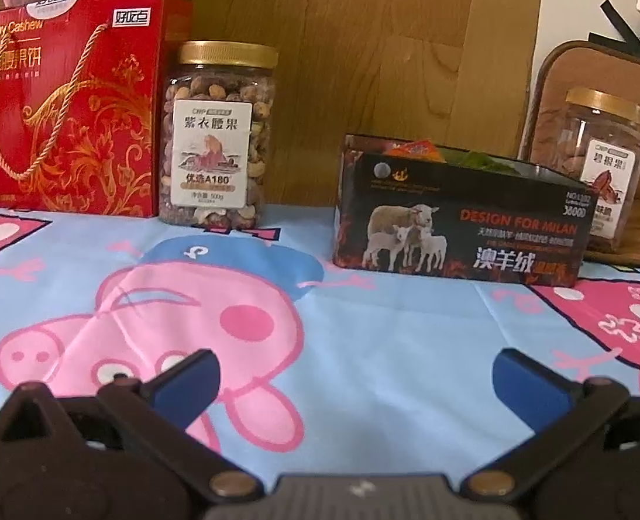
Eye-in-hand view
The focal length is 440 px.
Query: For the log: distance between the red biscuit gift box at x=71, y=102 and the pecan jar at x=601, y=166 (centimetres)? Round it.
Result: 50 cm.
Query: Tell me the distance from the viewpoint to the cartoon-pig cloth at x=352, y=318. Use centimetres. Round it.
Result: 25 cm.
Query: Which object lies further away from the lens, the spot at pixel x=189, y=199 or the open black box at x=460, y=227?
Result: The spot at pixel x=189, y=199.
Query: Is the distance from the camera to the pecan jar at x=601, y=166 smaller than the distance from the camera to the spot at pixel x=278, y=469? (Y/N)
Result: N.
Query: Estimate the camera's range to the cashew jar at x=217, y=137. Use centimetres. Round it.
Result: 32 cm.
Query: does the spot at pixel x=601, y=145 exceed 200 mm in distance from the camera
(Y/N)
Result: Y.
